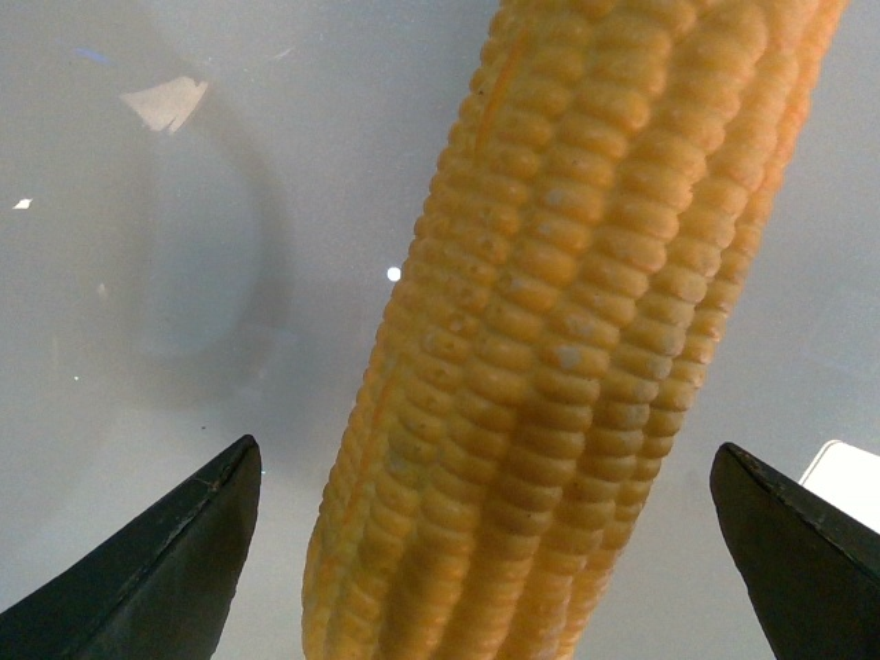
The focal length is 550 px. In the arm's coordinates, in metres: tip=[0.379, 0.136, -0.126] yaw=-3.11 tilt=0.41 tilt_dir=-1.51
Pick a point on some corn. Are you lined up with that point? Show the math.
Corn: at (550, 345)
Going straight down, the gripper lands at: (483, 459)
Gap right in the image ~ 0.006 m
Gap up in the image ~ 0.026 m
Image right, in the arm's axes = (cos(yaw), sin(yaw)) = (cos(-3.11), sin(-3.11)) = (-1.000, -0.032)
Image up, in the arm's axes = (-sin(yaw), cos(yaw)) = (0.032, -1.000)
Move = gap right * image right + gap up * image up = 0.006 * (-1.000, -0.032) + 0.026 * (0.032, -1.000) = (-0.005, -0.026) m
Goal = tip + move = (0.379, 0.136) + (-0.005, -0.026) = (0.374, 0.110) m
Length of the move = sqrt((-0.005)**2 + (-0.026)**2) = 0.026 m
Lined up (within 0.02 m)? 0.026 >= 0.02, so no
